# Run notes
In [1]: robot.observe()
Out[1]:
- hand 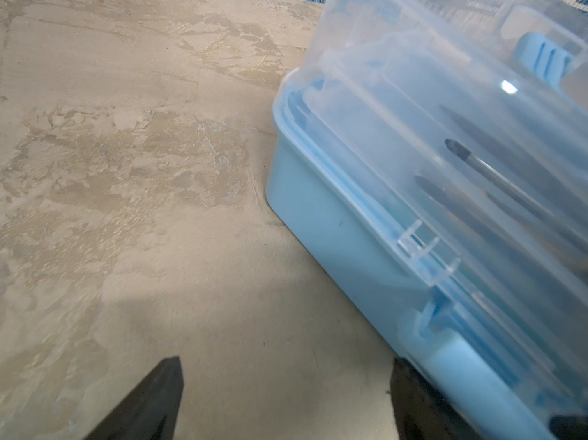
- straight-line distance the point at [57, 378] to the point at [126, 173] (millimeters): 110
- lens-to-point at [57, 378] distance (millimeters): 119
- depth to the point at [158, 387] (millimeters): 79
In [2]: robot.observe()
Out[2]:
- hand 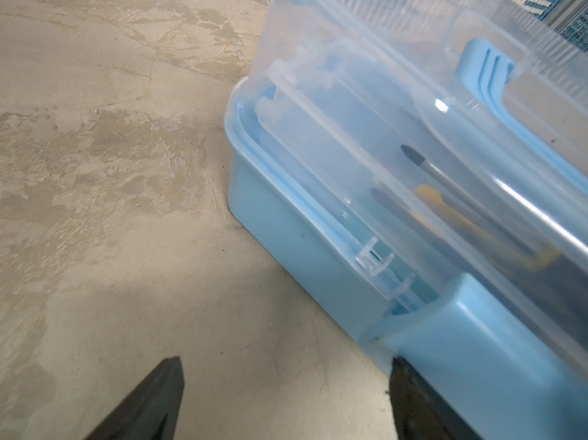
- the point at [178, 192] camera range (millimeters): 180
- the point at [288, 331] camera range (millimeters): 163
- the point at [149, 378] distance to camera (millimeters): 81
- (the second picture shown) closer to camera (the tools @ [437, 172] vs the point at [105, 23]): tools @ [437, 172]
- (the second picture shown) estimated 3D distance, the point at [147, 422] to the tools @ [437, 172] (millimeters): 109
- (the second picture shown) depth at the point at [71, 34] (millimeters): 213
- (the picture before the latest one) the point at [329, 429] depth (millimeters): 139
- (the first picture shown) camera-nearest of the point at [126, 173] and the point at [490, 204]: point at [490, 204]
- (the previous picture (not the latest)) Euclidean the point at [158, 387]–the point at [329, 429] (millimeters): 98
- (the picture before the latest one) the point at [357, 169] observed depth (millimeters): 123
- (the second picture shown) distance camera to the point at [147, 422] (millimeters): 72
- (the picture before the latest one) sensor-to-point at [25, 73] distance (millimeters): 191
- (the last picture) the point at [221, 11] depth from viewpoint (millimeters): 287
